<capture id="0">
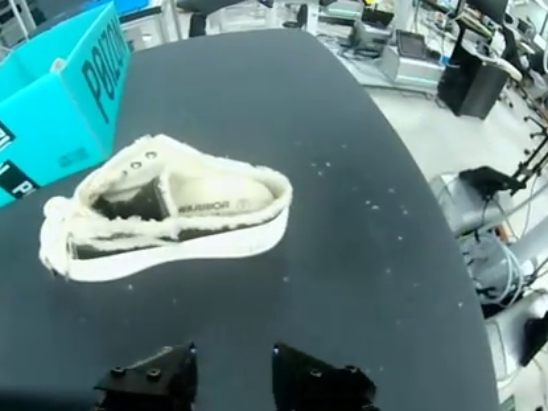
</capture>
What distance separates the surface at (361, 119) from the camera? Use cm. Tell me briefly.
Roughly 39.6 cm from the viewpoint.
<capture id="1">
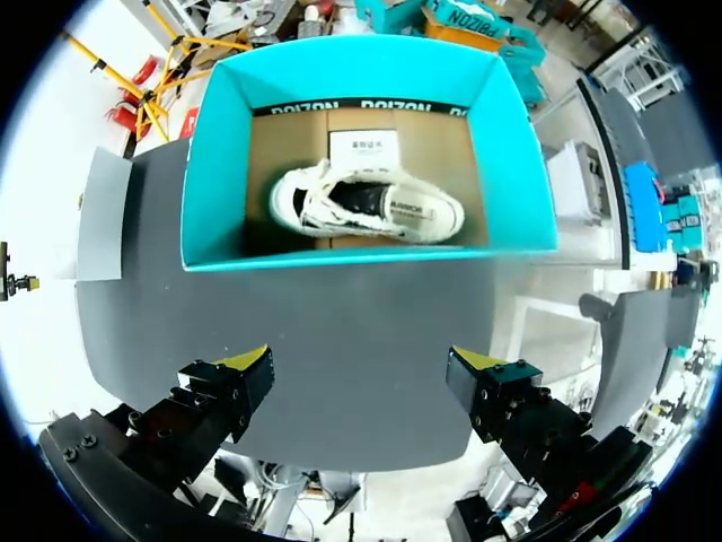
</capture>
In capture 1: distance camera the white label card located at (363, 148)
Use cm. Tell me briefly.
Maybe 34.2 cm.
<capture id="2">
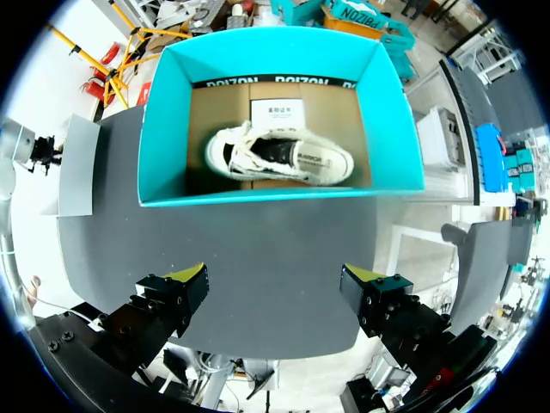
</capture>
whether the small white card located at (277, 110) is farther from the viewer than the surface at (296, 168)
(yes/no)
yes
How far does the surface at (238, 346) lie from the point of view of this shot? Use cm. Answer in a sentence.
The surface at (238, 346) sits about 35.5 cm away.
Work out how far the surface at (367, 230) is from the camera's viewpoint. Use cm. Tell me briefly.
Roughly 35.3 cm from the viewpoint.
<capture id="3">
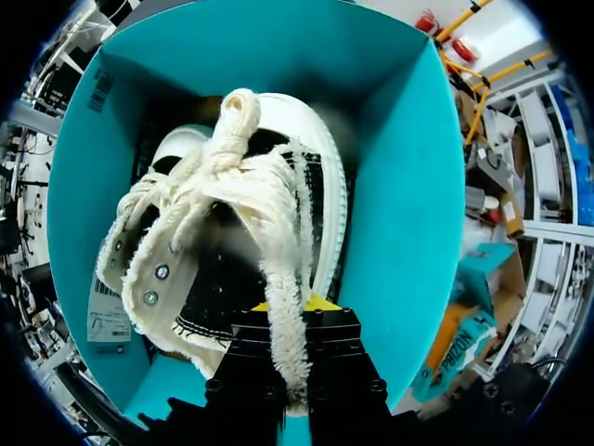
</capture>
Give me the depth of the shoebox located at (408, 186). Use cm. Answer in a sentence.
It's roughly 12.1 cm from the lens.
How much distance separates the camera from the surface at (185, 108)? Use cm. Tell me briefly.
About 19.6 cm.
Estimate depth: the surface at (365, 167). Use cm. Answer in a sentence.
That's 18.1 cm.
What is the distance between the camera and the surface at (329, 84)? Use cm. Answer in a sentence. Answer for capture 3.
The depth is 16.7 cm.
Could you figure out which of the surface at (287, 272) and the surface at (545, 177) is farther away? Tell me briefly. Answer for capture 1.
Looks like the surface at (287, 272).
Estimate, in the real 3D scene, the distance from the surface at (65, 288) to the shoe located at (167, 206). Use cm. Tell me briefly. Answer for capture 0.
About 16.3 cm.
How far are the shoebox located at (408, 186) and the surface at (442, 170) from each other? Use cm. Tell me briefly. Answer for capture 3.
About 3.1 cm, straight-line.
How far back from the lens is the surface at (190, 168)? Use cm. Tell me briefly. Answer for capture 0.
Roughly 24.2 cm.
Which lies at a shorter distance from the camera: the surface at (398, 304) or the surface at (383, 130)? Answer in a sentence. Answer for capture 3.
That would be the surface at (398, 304).
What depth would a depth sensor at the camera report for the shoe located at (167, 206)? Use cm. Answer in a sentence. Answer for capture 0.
I'd estimate 22.1 cm.
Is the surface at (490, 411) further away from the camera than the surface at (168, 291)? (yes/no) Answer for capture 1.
no
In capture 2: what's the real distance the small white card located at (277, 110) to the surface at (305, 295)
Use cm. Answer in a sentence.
That's roughly 39.6 cm.
